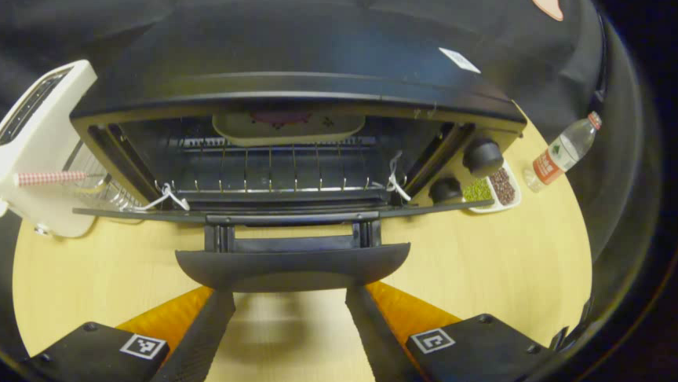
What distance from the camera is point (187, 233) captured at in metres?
0.230

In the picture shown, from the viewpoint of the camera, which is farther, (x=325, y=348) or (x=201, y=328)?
(x=325, y=348)

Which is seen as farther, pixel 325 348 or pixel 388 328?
pixel 325 348

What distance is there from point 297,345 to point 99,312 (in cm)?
22.5

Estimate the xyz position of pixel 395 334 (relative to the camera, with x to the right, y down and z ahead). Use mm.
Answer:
(27, 68, 89)

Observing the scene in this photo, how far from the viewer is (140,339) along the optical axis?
0.056 metres

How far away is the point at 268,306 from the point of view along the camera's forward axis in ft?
0.691

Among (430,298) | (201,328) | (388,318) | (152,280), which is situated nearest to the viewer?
(201,328)

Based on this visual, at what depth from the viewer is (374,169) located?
24.7cm

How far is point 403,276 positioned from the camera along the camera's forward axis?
0.813 feet

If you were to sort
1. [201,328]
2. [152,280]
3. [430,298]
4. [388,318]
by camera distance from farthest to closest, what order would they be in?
1. [430,298]
2. [152,280]
3. [388,318]
4. [201,328]

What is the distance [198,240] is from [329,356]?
0.631ft

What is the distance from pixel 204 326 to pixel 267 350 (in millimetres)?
144

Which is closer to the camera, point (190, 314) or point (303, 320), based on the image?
point (190, 314)

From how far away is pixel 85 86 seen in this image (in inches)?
6.43

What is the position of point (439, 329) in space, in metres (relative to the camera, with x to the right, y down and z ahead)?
(0.044, 0.063, 0.081)

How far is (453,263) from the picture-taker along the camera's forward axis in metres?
0.268

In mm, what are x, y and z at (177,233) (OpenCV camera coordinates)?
(-170, 57, 226)

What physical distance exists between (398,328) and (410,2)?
552 mm

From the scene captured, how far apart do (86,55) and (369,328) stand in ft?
2.185

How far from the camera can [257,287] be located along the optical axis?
111 millimetres

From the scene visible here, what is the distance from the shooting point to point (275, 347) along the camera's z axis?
0.623 feet

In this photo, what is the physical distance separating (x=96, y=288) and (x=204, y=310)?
223 millimetres
